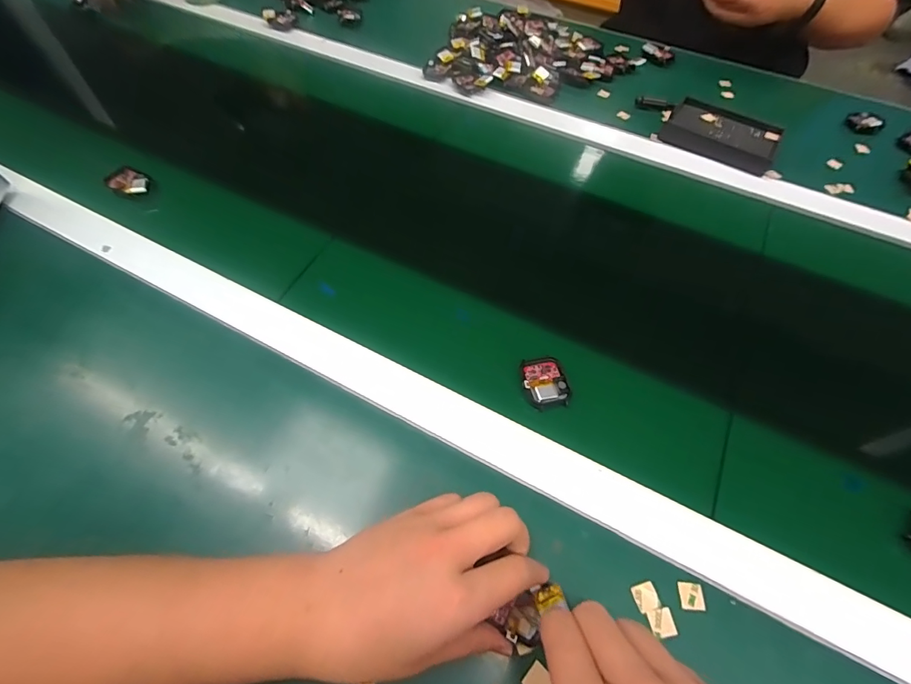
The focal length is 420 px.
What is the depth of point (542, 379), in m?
0.352
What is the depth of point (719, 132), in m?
0.548
